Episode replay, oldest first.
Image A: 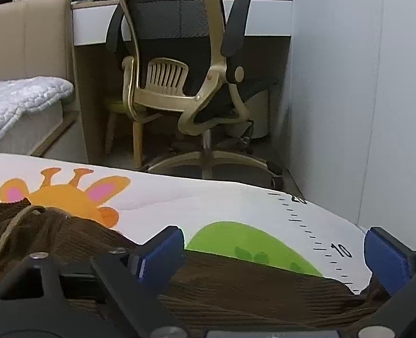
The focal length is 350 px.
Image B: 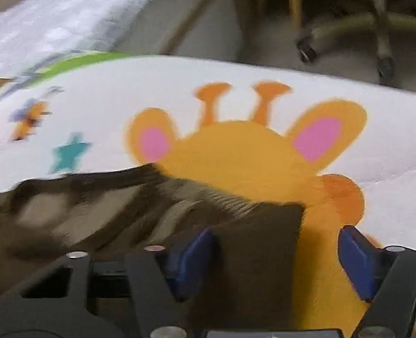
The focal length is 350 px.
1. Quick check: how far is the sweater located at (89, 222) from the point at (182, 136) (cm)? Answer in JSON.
{"answer_cm": 9}
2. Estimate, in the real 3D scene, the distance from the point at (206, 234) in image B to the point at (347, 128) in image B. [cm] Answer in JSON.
{"answer_cm": 13}
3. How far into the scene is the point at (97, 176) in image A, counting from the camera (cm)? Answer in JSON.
{"answer_cm": 41}
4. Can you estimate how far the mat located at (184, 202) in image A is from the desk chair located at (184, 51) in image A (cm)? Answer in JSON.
{"answer_cm": 94}
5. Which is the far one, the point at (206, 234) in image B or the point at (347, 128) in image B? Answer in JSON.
{"answer": "point at (347, 128) in image B"}
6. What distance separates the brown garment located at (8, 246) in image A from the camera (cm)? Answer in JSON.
{"answer_cm": 28}
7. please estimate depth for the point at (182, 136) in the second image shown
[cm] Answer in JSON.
{"answer_cm": 25}
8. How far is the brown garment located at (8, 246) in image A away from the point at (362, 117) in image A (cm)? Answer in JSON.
{"answer_cm": 77}
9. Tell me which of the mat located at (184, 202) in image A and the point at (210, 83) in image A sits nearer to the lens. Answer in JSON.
{"answer": "mat located at (184, 202) in image A"}
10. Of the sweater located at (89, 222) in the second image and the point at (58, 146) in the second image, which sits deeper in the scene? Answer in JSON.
{"answer": "point at (58, 146) in the second image"}
